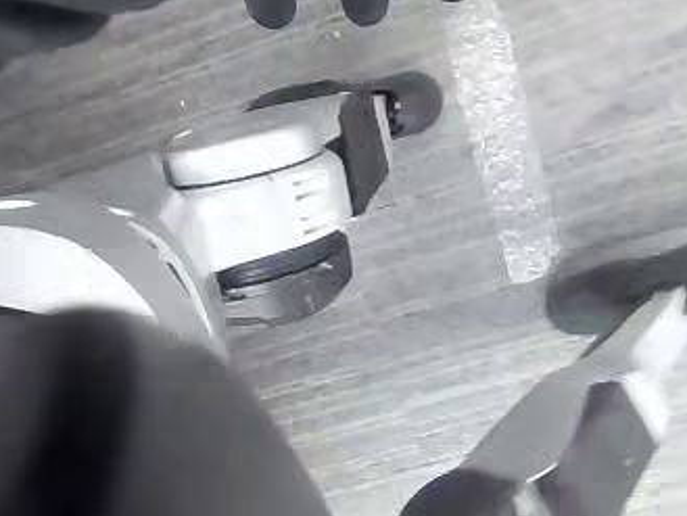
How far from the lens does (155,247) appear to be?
0.806ft

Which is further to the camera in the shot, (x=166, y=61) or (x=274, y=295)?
(x=166, y=61)

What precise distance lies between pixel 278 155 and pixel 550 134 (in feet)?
1.296

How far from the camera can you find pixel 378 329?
675 mm

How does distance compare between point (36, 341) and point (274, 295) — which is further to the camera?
point (274, 295)

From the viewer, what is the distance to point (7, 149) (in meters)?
0.648

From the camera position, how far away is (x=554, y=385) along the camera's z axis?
1.476ft

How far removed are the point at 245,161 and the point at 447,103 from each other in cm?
36.1

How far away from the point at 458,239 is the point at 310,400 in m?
0.241

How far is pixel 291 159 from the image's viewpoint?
30.3 centimetres

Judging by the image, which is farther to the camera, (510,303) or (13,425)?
(510,303)

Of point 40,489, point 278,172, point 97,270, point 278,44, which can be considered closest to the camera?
point 40,489

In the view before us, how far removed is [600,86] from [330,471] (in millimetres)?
495

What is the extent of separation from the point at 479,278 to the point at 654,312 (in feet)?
0.546

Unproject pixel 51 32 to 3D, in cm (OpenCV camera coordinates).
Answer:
(-3.2, -2.5, 6.8)

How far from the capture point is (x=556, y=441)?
1.264ft

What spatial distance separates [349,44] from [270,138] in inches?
13.36

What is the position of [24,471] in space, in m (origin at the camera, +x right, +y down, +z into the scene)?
(-0.051, 0.034, 0.103)

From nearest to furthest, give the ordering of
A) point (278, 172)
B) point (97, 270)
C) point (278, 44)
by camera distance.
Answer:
point (97, 270) < point (278, 172) < point (278, 44)

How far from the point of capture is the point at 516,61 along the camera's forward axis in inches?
23.49

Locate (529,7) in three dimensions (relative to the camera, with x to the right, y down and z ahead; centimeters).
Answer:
(17.4, -23.6, 58.5)

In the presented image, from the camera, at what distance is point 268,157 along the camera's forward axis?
300mm

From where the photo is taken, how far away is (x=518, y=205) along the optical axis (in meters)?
0.631
